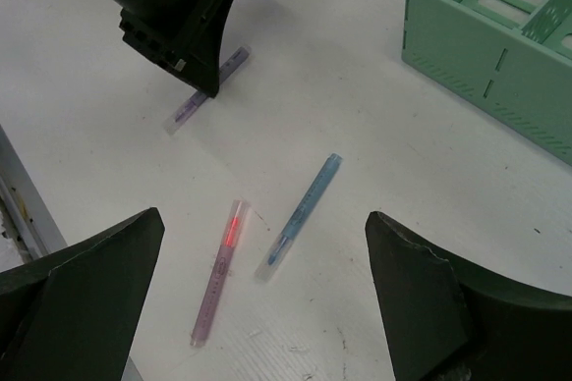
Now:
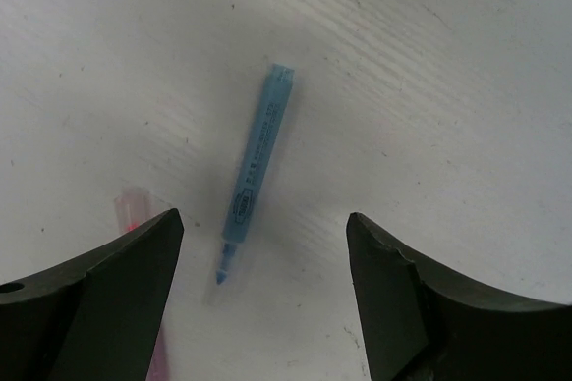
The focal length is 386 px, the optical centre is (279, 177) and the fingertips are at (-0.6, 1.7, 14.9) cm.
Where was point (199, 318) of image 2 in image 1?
[247, 287]
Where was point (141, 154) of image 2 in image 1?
[253, 185]
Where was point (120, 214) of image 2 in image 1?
[230, 212]
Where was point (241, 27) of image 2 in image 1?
[322, 138]
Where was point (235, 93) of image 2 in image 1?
[311, 165]
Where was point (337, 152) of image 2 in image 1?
[355, 203]
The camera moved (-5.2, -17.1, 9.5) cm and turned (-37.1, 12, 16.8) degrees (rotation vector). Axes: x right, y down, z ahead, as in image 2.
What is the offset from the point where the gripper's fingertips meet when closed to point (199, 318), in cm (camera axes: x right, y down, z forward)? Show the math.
In image 1: (247, 287)
Lens distortion: small
Without the rotation = (247, 287) rotated by (37.1, -12, -16.8) degrees = (156, 48)
Shift in y = 48 − 318 = -270 px
Pixels from centre = 48 − 177 = -129 px
Depth = (focal length × move down − pixels from centre × move ahead) ÷ shift = (386 × (-17.1) − (-129) × 9.5) ÷ (-270) = (-6600.6 − (-1225.5)) ÷ (-270) = -5375.1 ÷ (-270) = 19.9 cm
Right of the camera = (x − centre x) × depth ÷ focal length = (199 − 279) × 19.9 ÷ 386 = -4.1 cm
Down from the camera = (y − centre y) × depth ÷ focal length = (318 − 177) × 19.9 ÷ 386 = 7.3 cm
From the fingertips = (right, down, depth) − fingertips = (-4.1, 7.3, 19.9) − (-0.6, 1.7, 14.9) = (-3.5, 5.6, 5.0) cm
Between the fingers? no
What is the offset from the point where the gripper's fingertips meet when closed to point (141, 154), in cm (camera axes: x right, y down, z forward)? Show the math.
In image 1: (253, 185)
Lens distortion: small
Without the rotation = (253, 185) rotated by (37.1, -12, -16.8) degrees = (112, -80)
Shift in y = -80 − 154 = -234 px
Pixels from centre = -80 − 177 = -257 px
Depth = (focal length × move down − pixels from centre × move ahead) ÷ shift = (386 × (-17.1) − (-257) × 9.5) ÷ (-234) = (-6600.6 − (-2441.5)) ÷ (-234) = -4159.1 ÷ (-234) = 17.8 cm
Right of the camera = (x − centre x) × depth ÷ focal length = (141 − 279) × 17.8 ÷ 386 = -6.4 cm
Down from the camera = (y − centre y) × depth ÷ focal length = (154 − 177) × 17.8 ÷ 386 = -1.1 cm
From the fingertips = (right, down, depth) − fingertips = (-6.4, -1.1, 17.8) − (-0.6, 1.7, 14.9) = (-5.8, -2.8, 2.9) cm
Between the fingers? no
